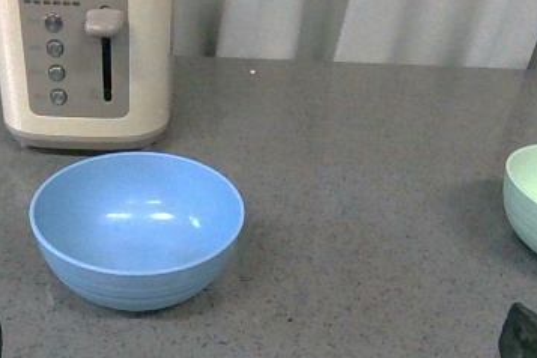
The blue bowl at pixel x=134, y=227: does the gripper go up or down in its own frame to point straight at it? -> Down.
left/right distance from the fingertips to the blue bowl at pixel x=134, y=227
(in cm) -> Left by 4.8 cm.
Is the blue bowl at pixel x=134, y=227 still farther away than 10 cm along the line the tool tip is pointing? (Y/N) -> Y.
